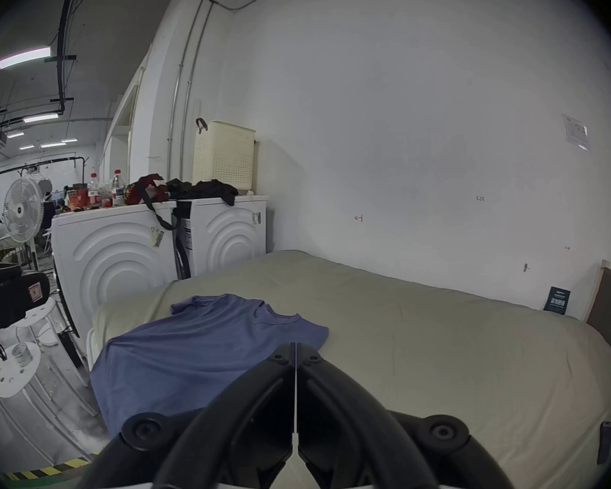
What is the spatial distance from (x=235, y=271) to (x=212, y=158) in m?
0.743

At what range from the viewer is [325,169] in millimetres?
1246

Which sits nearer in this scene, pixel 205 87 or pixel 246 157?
pixel 246 157

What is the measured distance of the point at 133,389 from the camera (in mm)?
275

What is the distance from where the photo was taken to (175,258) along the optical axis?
0.896 meters

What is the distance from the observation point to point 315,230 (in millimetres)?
1353

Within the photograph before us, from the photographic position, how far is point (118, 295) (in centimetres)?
64.5

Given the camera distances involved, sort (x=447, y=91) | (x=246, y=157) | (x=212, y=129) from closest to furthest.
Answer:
(x=447, y=91) < (x=212, y=129) < (x=246, y=157)

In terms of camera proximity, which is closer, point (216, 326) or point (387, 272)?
point (216, 326)

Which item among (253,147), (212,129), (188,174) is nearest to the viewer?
(212,129)

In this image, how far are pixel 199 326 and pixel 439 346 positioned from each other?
69.5 centimetres

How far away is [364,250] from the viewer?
119.1 centimetres

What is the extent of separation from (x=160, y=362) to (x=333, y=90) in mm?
1531

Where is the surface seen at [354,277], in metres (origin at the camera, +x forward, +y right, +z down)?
(0.985, 0.233, 0.153)

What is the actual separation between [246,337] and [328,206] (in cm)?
94.8

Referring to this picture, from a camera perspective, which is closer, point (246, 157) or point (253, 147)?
point (246, 157)

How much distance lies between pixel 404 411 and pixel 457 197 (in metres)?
0.970

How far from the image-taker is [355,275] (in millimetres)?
1009

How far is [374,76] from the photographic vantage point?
0.953m

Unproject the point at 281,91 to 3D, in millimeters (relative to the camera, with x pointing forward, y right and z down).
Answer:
(1302, -164, -1128)

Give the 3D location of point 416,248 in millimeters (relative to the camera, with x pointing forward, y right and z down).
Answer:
(1025, 583, 20)

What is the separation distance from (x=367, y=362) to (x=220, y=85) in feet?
8.000

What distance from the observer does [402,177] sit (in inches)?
39.72
